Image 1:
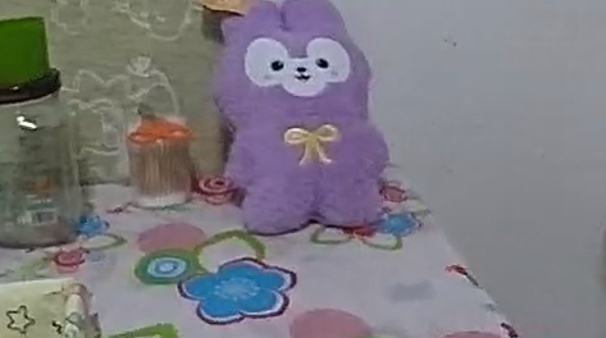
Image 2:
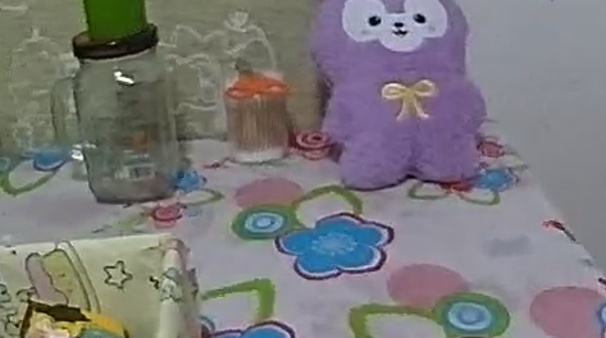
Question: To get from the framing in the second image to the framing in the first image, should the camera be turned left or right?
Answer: right

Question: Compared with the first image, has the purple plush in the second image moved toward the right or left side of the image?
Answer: right

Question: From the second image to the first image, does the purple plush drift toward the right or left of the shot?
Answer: left

